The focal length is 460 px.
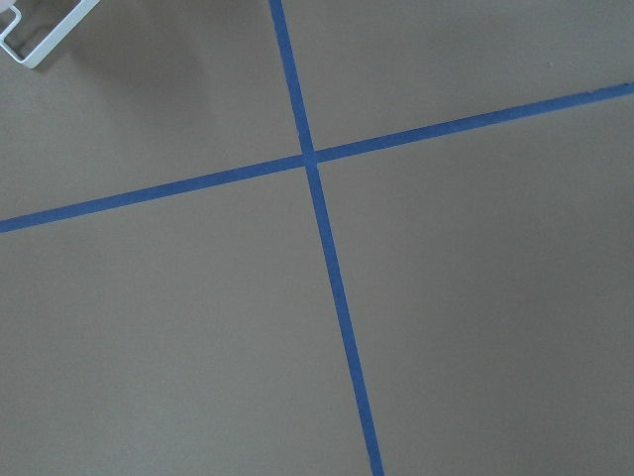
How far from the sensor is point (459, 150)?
0.372 meters

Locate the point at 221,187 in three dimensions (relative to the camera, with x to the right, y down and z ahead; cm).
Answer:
(-7.8, -4.3, 37.4)

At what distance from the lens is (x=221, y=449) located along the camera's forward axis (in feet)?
1.257

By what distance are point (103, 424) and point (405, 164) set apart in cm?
32.9

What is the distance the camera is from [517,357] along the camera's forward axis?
0.380 meters

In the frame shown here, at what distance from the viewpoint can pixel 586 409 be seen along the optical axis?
1.253ft

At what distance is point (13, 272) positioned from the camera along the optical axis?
0.377 m

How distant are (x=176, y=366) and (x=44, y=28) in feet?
0.961

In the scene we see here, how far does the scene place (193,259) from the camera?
1.235 ft

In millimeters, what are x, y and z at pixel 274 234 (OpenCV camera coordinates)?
(-35, -5, 375)

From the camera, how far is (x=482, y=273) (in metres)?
0.377

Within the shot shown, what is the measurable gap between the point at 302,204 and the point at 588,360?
0.269m

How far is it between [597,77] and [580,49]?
0.089 feet

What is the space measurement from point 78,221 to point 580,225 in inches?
16.06

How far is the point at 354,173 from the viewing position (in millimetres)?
373

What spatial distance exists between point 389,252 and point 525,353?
0.460ft

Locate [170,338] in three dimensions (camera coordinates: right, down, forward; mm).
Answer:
(-121, 81, 379)

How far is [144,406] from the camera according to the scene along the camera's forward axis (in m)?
0.382
